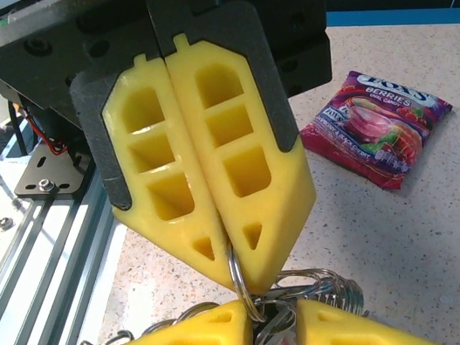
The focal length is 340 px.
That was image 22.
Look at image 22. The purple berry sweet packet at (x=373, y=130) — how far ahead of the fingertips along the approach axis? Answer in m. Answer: 0.293 metres
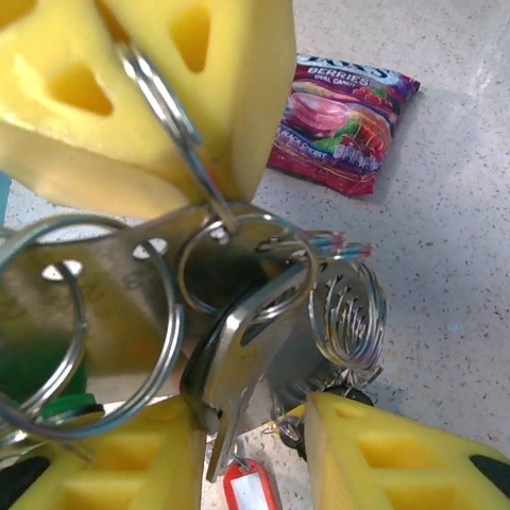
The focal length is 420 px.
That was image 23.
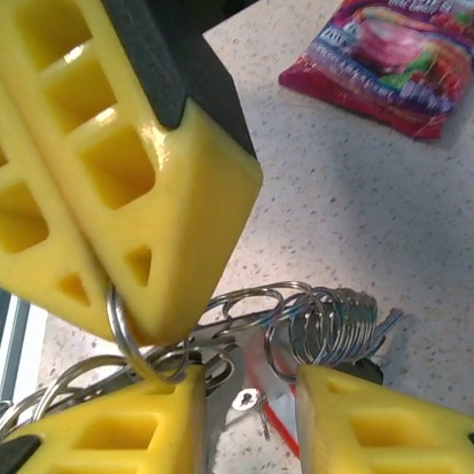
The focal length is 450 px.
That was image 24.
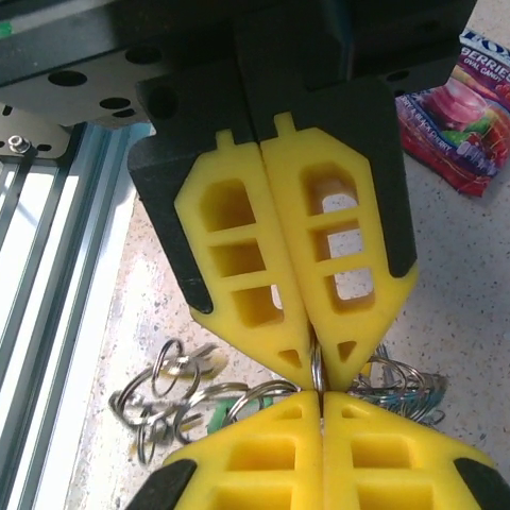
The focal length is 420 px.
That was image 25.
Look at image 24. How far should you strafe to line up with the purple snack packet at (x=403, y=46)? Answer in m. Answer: Right by 0.114 metres
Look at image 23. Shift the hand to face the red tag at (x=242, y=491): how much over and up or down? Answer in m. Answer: Left by 0.005 metres / down by 0.118 metres
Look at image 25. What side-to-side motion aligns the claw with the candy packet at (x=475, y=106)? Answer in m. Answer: Right by 0.126 metres
